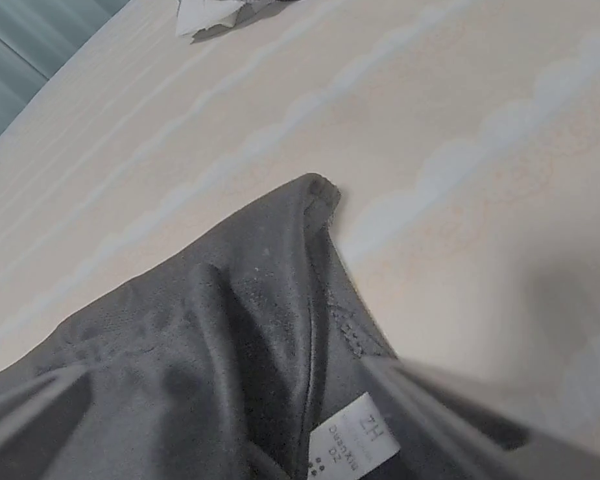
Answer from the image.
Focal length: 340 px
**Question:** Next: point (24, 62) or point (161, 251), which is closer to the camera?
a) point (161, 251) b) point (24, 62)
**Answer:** a

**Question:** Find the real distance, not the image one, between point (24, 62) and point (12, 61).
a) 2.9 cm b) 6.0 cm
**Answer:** b

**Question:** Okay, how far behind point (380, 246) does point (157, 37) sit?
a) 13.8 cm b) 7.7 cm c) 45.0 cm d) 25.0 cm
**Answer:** d

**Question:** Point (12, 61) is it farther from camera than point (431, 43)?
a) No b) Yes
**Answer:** b

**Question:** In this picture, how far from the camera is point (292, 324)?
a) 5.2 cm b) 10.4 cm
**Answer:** b

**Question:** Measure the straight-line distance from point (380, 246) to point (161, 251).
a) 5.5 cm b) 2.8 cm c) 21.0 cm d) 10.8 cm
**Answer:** d

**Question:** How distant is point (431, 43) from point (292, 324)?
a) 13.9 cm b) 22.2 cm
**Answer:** a

